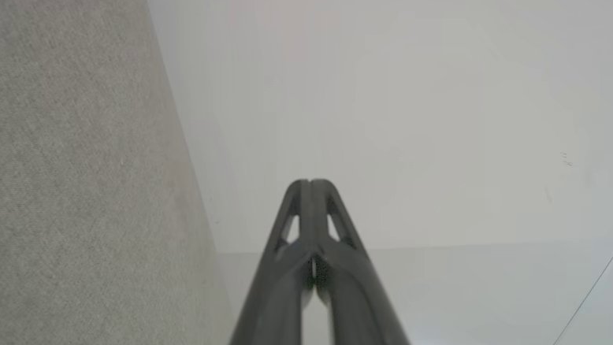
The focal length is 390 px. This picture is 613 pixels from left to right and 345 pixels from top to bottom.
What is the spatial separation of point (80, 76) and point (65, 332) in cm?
14.9

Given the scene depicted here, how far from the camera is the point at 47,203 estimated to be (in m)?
0.21

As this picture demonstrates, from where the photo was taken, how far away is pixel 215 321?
56.1 centimetres

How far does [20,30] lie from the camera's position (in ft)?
0.60

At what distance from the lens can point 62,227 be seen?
0.719ft

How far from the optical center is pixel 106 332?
26.6 cm

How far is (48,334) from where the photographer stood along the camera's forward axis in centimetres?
21.2

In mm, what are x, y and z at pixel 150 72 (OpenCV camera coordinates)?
(-138, -89, 336)

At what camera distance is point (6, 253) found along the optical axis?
182mm

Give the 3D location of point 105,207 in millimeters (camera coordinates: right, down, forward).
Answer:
(-134, 23, 263)

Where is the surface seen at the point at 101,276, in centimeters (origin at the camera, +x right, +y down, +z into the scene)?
(-13.2, 6.7, 25.7)

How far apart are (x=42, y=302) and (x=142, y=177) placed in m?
0.13

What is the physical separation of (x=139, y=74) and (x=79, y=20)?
8.2 centimetres

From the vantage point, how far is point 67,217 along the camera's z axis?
22.3 centimetres

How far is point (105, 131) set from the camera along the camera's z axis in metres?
0.26

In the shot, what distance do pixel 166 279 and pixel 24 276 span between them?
0.567 ft

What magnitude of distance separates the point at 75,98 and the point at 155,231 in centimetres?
14.6
